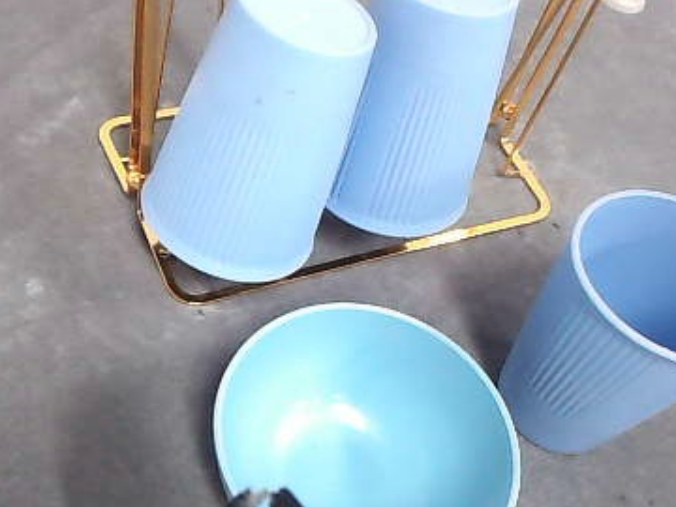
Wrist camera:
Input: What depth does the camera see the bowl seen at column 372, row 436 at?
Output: 373 mm
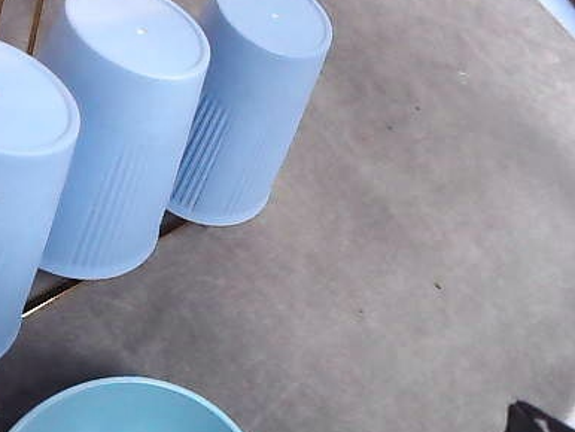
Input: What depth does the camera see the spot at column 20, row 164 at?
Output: 203 mm
